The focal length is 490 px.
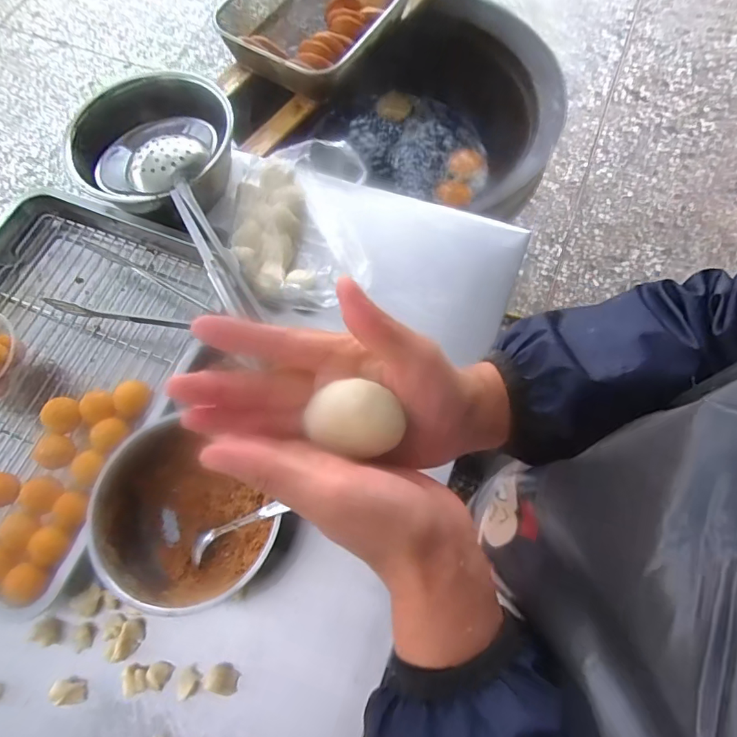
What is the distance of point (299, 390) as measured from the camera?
0.790 feet

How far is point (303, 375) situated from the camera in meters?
0.242

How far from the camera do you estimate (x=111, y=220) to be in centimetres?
62.6

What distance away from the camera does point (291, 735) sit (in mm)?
455

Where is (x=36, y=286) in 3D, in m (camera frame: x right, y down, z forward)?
(-0.432, -0.107, 0.634)

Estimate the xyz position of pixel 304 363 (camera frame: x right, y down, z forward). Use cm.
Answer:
(-3.1, -0.2, 23.6)

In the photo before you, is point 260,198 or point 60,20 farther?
point 60,20

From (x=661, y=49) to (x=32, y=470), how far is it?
238.2 centimetres

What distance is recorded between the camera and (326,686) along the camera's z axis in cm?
47.1

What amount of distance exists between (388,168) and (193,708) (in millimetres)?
960

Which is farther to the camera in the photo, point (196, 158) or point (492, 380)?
point (196, 158)

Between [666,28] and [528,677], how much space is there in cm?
247.7

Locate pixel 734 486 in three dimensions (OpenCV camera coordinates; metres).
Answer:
(0.109, 0.035, 0.146)

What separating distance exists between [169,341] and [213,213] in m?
0.180

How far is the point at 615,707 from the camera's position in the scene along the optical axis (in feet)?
0.515

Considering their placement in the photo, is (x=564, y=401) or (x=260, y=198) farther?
(x=260, y=198)

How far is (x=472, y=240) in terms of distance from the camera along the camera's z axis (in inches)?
25.09

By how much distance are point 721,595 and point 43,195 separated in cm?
77.9

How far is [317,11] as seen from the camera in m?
0.875

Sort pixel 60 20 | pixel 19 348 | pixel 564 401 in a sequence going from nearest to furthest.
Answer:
pixel 564 401 < pixel 19 348 < pixel 60 20

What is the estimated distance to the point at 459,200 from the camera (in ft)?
3.296

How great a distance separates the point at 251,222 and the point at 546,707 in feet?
1.862

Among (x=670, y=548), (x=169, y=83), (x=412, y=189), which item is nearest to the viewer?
(x=670, y=548)
